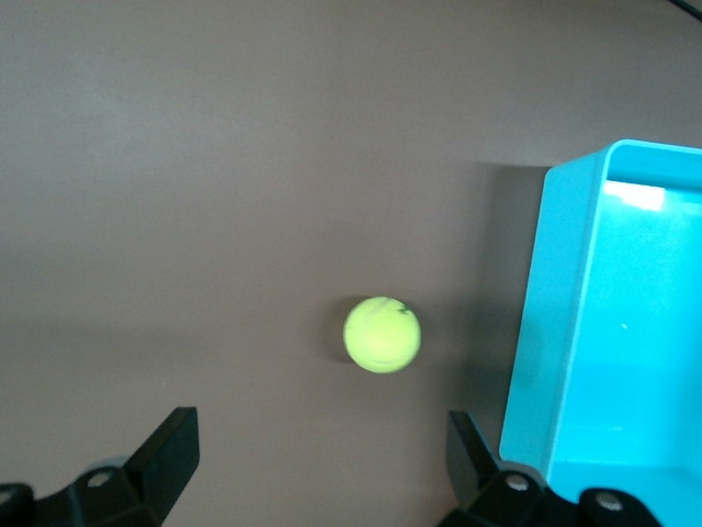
[request] How far do I need to slide sideways to line up with the blue bin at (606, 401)?
[reply] Right 28.1 centimeters.
[request] Operator question: is the tennis ball to the gripper's left in this view? Reply YES or NO.
[reply] NO.
[request] What's the forward offset of the blue bin from the fingertips along the tool axis?
[reply] 26.9 centimeters.
